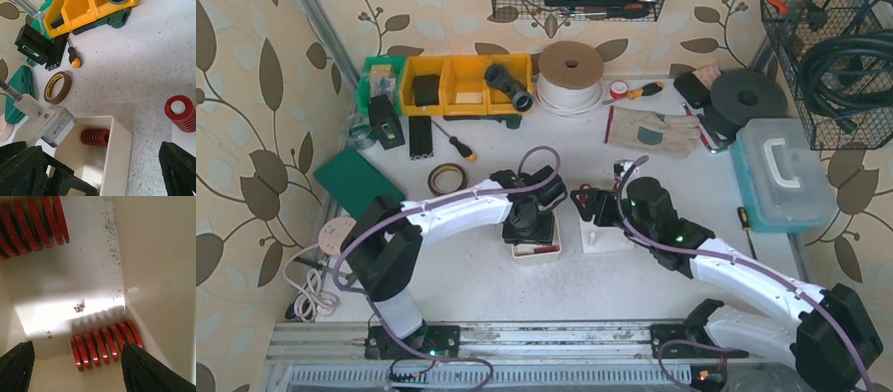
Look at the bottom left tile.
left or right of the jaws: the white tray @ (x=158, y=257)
right

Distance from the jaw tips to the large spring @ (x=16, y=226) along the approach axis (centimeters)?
3.8 cm

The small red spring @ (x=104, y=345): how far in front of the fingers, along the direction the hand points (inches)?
0.9 in

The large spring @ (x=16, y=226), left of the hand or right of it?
left

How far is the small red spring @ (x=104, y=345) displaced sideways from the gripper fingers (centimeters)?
1.9 cm to the right

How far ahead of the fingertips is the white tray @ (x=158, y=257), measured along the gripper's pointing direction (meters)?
0.009 m

